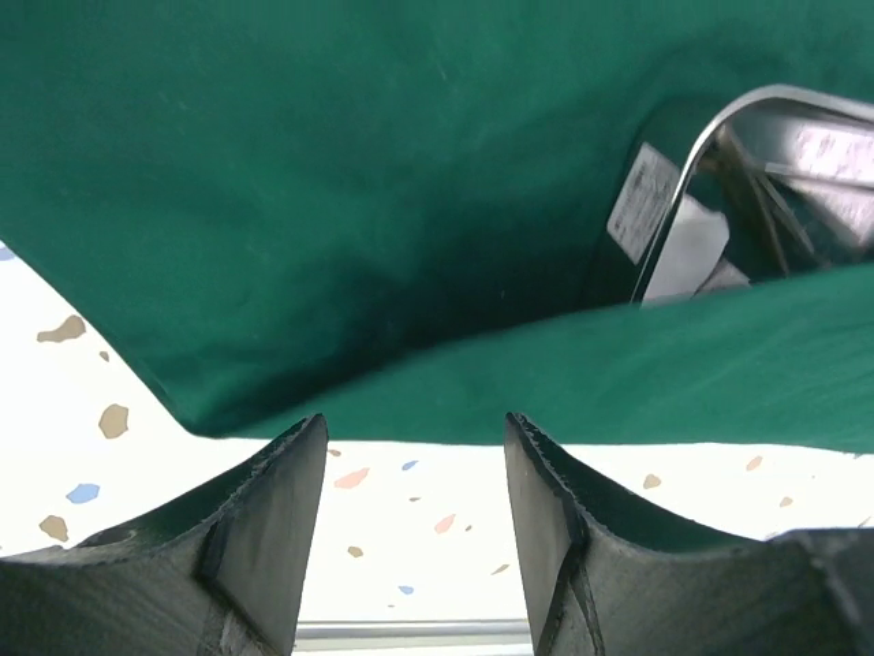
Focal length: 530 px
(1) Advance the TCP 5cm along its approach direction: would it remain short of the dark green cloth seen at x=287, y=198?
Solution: yes
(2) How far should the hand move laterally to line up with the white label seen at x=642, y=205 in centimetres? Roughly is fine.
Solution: right 9cm
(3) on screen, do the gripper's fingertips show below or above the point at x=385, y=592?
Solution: above
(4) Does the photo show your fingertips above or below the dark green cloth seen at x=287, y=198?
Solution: below
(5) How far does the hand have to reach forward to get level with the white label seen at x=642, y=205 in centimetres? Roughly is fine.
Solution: 10cm
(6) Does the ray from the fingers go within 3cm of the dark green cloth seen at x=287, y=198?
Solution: no
